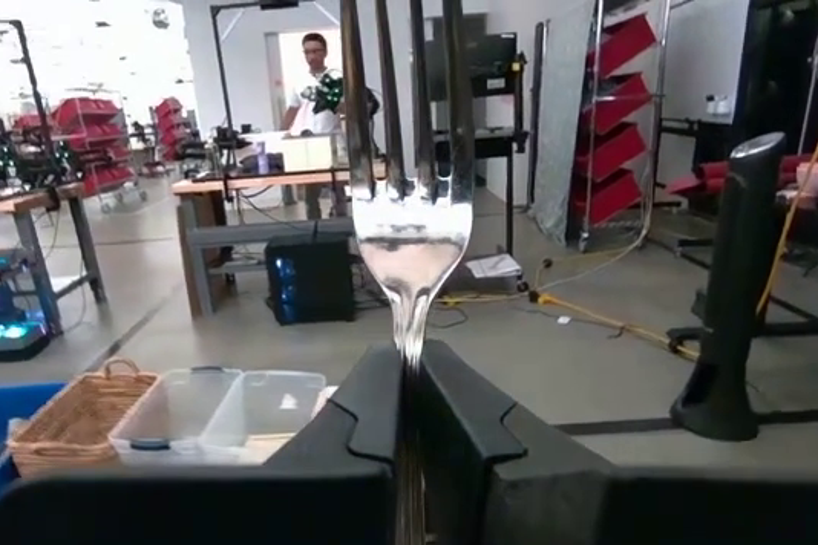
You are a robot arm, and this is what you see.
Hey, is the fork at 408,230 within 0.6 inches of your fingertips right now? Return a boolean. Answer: False
